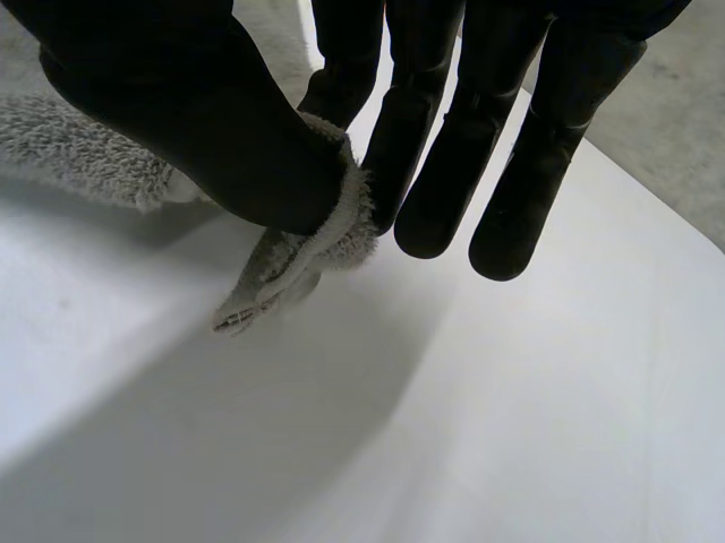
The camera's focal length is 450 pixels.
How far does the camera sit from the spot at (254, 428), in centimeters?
15.5 centimeters from the camera.

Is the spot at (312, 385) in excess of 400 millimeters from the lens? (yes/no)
no

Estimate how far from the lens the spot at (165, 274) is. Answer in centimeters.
Roughly 17.5 centimeters.

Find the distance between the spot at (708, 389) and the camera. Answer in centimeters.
About 33.1 centimeters from the camera.

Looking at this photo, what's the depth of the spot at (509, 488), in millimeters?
Depth: 190 millimeters.

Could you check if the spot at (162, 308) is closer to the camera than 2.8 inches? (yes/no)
no

